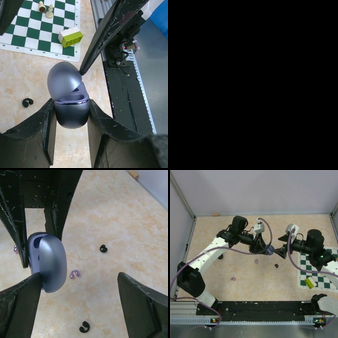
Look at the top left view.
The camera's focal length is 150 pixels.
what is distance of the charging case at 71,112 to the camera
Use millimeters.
around 108 mm
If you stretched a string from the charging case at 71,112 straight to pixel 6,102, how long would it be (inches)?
around 12.1 in
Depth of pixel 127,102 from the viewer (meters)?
around 0.479 m
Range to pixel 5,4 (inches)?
around 4.5 in
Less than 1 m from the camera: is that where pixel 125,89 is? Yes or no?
yes
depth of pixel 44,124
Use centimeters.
around 8.6 cm
